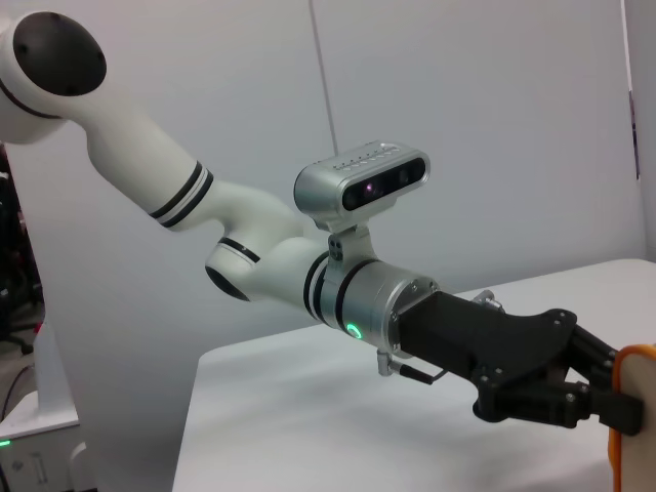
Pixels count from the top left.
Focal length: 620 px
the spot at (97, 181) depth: 84.9 centimeters
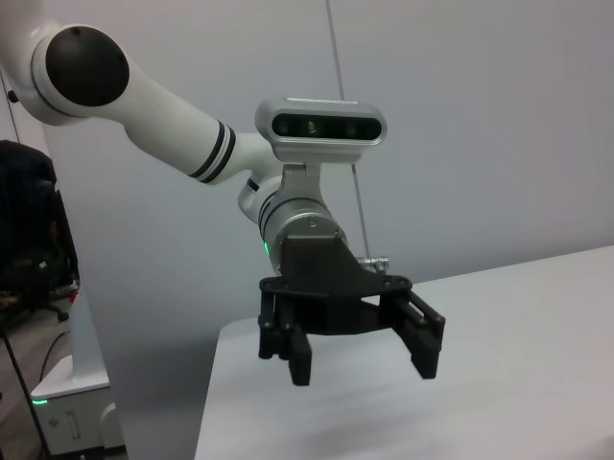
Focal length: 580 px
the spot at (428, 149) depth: 89.6 centimeters
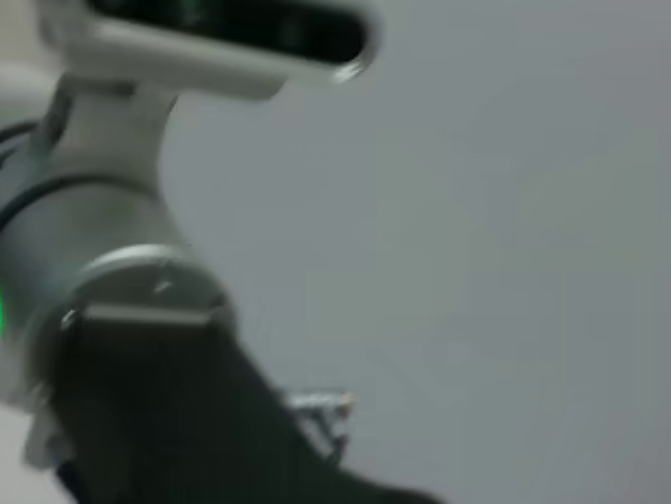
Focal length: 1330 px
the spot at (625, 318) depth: 91.5 centimeters
